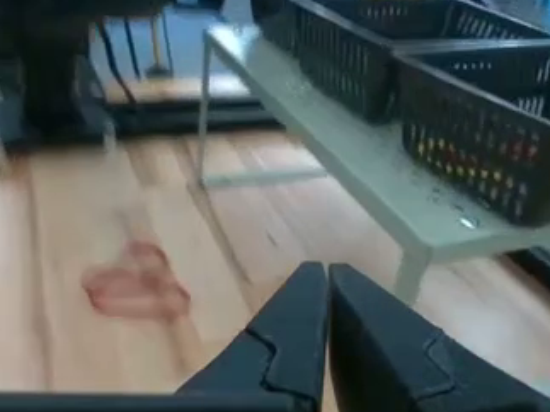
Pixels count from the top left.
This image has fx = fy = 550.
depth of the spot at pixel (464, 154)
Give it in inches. The depth of the spot at pixel (464, 154) is 10.1in.
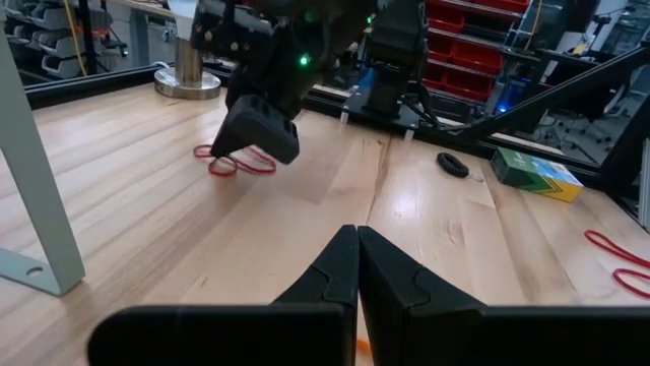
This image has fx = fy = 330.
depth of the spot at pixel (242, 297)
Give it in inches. The depth of the spot at pixel (242, 297) is 8.1in.
